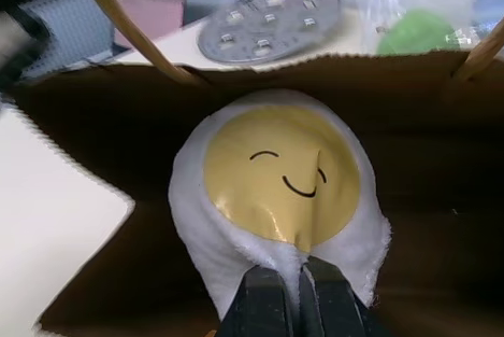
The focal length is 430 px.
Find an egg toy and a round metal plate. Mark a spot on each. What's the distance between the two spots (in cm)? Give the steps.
Egg toy: at (278, 198), depth ≈ 10.4 cm
Round metal plate: at (268, 16), depth ≈ 62.1 cm
Difference in the image plane ≈ 30.3 cm
Depth difference = 62.1 − 10.4 = 51.7 cm
Distance = √(difference in the image plane² + depth difference²) = √(30.3² + 51.7²) = 59.9 cm
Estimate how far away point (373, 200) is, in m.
0.13
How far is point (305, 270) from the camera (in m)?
0.09
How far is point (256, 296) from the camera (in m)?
0.08
